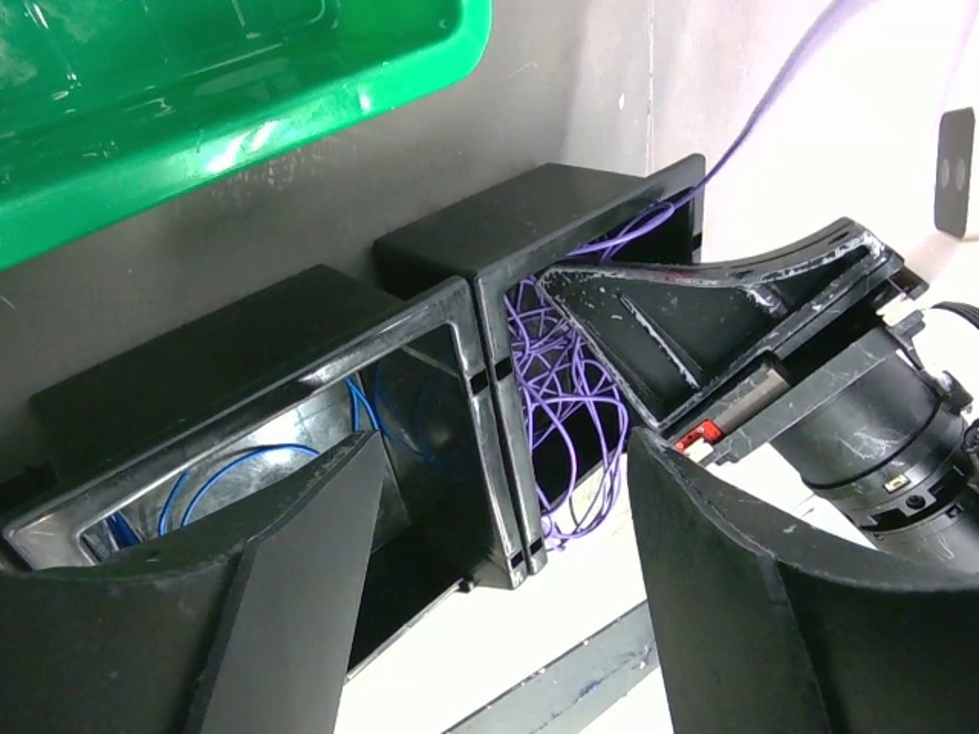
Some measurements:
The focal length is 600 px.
need to line the fingers up with the green bin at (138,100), which way, left or right?
Answer:
Left.
Would moving the gripper 4 cm in its pointing direction leave it still before the green bin?
Answer:
Yes.
